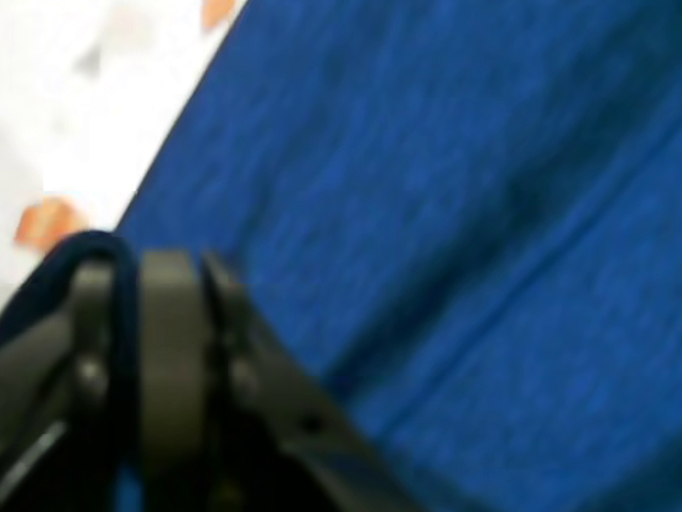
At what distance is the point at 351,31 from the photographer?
0.587 ft

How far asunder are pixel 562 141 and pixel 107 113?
0.341 ft

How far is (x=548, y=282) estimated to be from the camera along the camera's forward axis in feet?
0.651

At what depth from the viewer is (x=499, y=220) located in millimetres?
192

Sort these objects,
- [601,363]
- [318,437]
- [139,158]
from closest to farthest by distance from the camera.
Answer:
1. [318,437]
2. [139,158]
3. [601,363]

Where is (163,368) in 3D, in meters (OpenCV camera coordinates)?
(-0.022, 0.014, 0.095)

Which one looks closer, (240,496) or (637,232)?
(240,496)

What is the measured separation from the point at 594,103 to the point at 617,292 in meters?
0.044

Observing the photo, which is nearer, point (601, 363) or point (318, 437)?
point (318, 437)

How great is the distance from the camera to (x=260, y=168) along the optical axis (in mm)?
169

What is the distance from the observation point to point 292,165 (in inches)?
6.80

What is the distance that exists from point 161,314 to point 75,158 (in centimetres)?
6.4

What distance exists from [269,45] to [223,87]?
0.044 feet

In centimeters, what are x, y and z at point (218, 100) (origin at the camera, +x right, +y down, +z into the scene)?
(-2.6, -3.2, 16.6)

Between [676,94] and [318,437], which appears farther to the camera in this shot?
[676,94]

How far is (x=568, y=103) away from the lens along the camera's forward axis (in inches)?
7.87

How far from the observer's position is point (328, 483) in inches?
3.04

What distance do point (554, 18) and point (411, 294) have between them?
0.070 metres

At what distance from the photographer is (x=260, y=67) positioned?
17.0cm

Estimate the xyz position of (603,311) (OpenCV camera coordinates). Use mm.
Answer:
(59, 14, 205)

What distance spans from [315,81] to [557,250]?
0.069 meters

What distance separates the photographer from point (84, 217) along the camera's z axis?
0.501 feet

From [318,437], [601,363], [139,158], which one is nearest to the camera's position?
[318,437]
